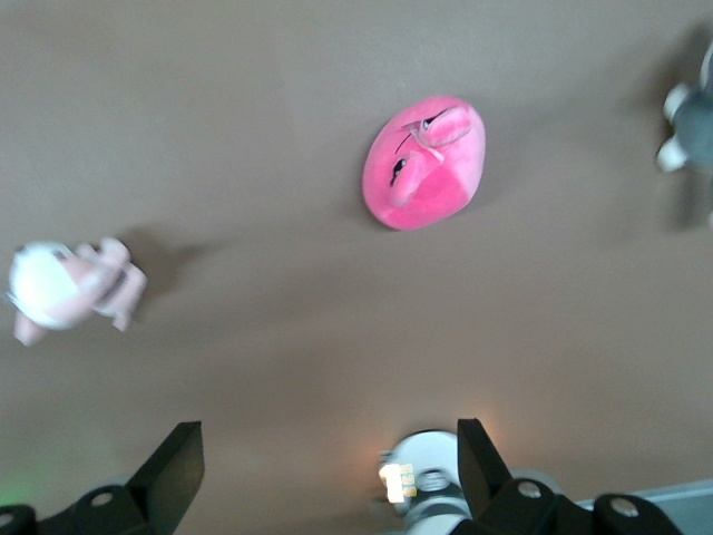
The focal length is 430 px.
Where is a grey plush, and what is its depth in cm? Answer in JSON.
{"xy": [693, 113], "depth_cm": 57.0}
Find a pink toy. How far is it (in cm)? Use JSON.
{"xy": [426, 163], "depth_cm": 50.3}
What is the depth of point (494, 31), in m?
0.598
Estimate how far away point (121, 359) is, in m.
0.773
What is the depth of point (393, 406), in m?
0.789
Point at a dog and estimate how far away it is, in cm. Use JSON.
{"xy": [69, 288], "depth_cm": 57.5}
